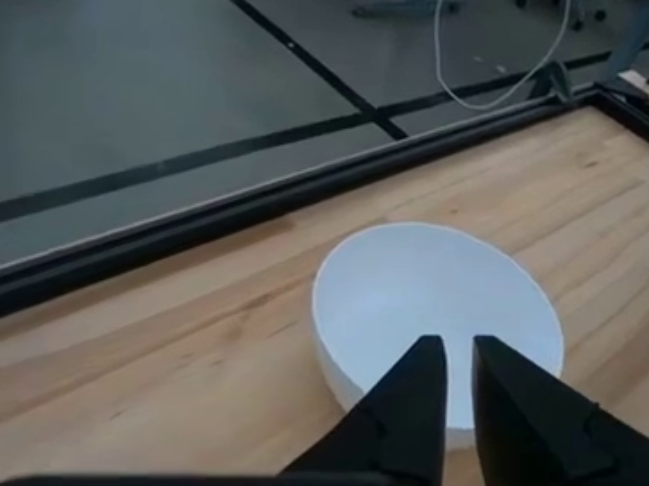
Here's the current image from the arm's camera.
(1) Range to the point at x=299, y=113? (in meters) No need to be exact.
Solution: 2.16 m
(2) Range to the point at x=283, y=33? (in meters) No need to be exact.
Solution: 2.56 m
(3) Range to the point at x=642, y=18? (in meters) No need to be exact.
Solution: 1.91 m
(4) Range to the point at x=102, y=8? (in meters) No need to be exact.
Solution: 2.47 m
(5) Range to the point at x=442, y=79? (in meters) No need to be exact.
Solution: 2.53 m
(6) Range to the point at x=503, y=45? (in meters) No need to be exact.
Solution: 2.89 m
